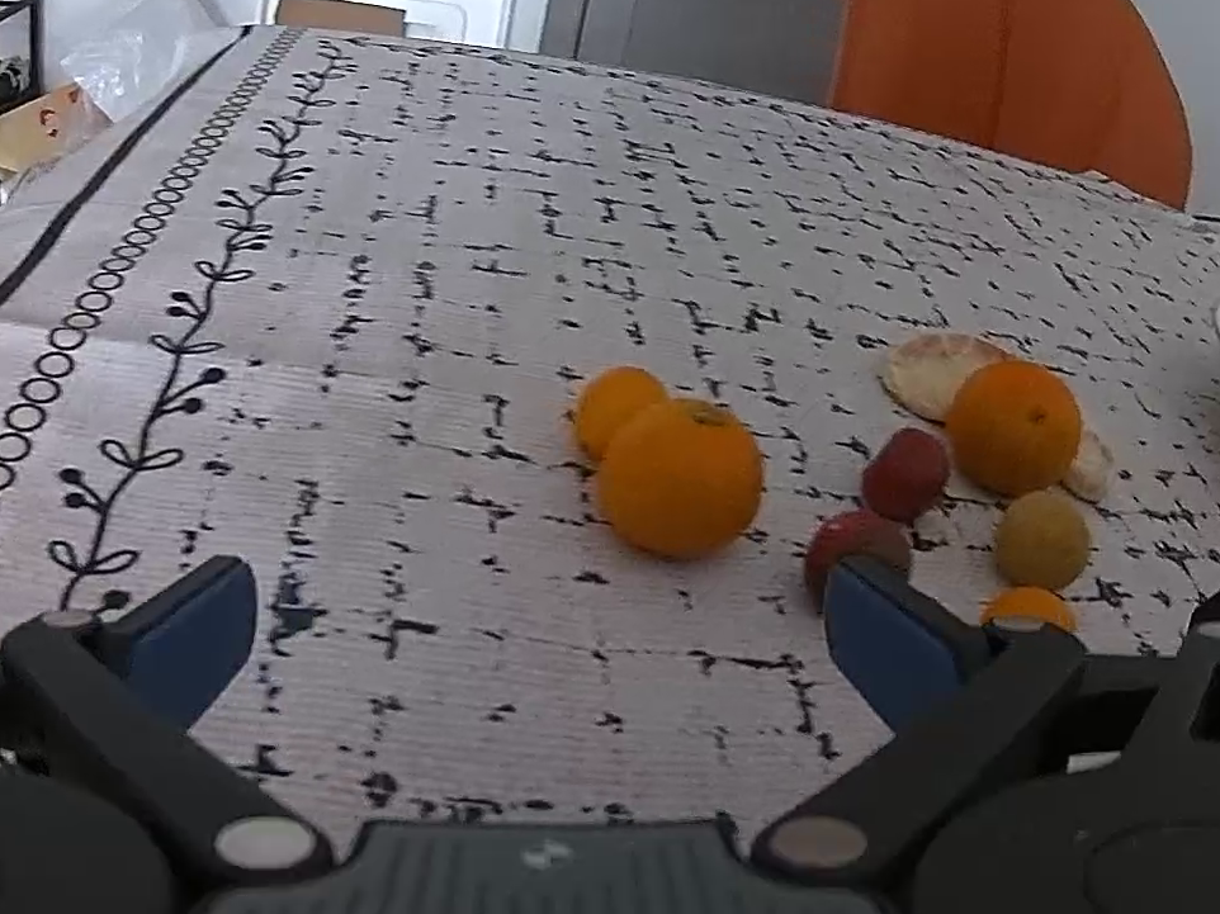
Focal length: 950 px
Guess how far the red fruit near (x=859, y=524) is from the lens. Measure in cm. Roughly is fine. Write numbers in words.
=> twenty-one centimetres
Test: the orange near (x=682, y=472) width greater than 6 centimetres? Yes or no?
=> no
